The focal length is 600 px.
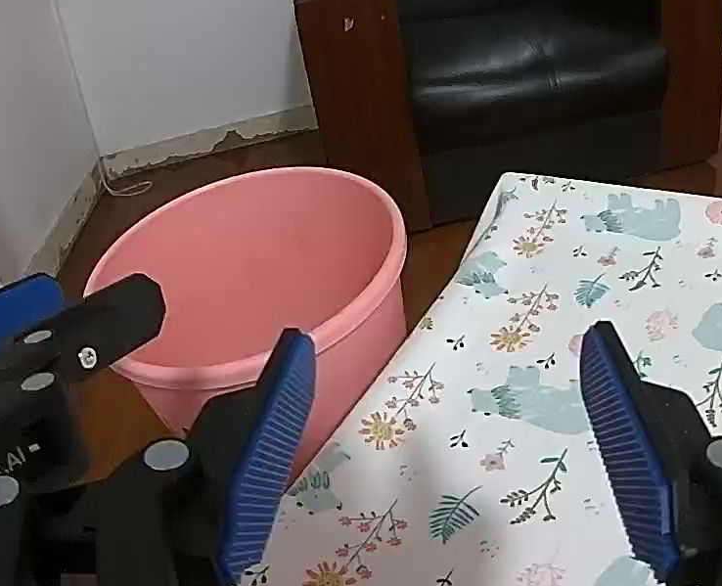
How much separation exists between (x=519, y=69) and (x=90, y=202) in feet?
4.463

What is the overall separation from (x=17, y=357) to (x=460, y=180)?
3.807 ft

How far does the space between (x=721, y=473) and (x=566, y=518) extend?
0.622 feet

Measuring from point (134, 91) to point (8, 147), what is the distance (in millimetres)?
559

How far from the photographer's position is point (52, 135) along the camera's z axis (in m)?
1.570

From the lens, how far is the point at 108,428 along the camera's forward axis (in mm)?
1019

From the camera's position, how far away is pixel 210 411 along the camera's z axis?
0.100m

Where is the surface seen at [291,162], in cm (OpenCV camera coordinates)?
(-21.0, -37.7, 174.3)

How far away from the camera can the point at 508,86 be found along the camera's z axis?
1.078m

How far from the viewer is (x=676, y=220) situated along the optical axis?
0.362 metres

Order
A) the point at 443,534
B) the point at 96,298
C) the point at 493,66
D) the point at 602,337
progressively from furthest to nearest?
the point at 493,66 → the point at 443,534 → the point at 96,298 → the point at 602,337

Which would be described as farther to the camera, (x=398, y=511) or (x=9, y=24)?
(x=9, y=24)

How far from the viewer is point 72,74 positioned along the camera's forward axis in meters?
1.703

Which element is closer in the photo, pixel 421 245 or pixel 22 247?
pixel 421 245

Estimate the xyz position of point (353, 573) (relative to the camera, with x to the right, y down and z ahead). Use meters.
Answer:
(-0.007, 0.122, 0.241)

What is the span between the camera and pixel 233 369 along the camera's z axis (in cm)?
30.4

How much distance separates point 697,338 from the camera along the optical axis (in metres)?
0.293

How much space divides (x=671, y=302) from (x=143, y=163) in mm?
1895

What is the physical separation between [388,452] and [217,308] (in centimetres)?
26.7

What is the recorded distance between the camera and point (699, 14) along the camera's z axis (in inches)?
39.62

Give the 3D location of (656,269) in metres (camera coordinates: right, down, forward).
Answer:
(0.182, -0.010, 0.342)

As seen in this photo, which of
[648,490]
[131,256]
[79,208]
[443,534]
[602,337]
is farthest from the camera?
[79,208]

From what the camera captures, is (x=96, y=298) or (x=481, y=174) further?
(x=481, y=174)
